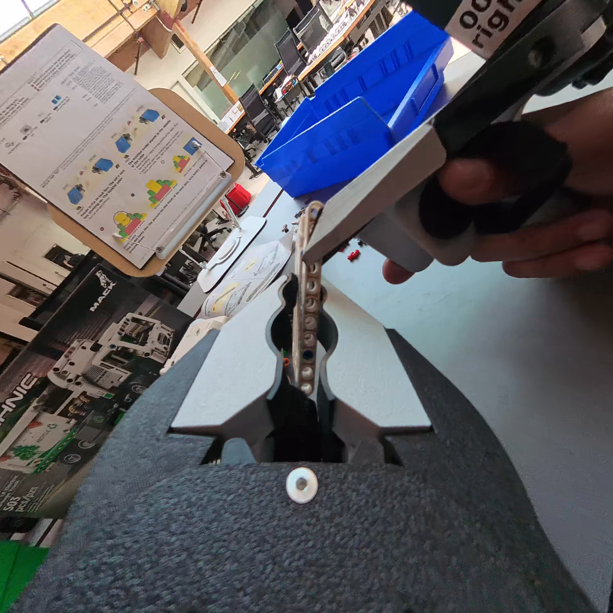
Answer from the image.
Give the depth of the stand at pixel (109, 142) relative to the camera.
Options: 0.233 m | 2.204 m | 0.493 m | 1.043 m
0.493 m

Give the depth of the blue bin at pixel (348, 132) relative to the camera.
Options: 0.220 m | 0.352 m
0.352 m

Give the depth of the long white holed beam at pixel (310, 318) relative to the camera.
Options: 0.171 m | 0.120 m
0.120 m

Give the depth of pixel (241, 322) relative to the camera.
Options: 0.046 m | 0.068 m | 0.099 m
0.099 m

